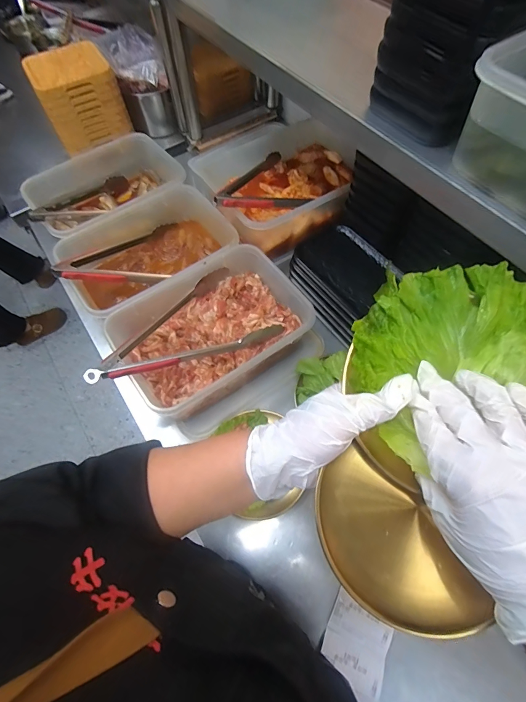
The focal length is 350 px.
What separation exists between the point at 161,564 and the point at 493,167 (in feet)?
1.650

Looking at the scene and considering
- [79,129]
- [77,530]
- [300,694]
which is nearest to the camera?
[300,694]

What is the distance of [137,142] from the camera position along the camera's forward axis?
0.814 metres

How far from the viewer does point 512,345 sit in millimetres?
257

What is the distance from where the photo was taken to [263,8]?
0.808 metres

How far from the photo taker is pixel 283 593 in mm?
484

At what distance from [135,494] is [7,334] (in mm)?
1505

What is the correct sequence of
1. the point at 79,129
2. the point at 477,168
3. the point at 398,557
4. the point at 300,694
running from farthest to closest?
the point at 79,129 → the point at 477,168 → the point at 398,557 → the point at 300,694

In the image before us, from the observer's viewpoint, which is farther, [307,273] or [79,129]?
[79,129]

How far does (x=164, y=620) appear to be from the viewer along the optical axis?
21.8 centimetres

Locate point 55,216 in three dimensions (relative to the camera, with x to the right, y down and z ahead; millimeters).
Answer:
(-399, -259, 668)

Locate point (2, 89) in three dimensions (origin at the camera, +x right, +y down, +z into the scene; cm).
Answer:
(-76.7, -77.0, 102.2)

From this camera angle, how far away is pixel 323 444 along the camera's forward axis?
0.264m

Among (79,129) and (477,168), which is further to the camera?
(79,129)

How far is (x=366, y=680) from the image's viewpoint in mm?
429

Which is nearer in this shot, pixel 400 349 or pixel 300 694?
pixel 300 694

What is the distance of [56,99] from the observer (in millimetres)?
768

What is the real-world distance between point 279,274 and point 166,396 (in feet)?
0.973

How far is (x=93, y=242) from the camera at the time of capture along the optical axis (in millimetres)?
687

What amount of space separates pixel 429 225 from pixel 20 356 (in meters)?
1.729

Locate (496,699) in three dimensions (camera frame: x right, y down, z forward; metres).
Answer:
(0.282, 0.422, 0.420)

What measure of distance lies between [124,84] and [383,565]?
1128 millimetres

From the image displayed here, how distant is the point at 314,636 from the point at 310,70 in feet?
3.784
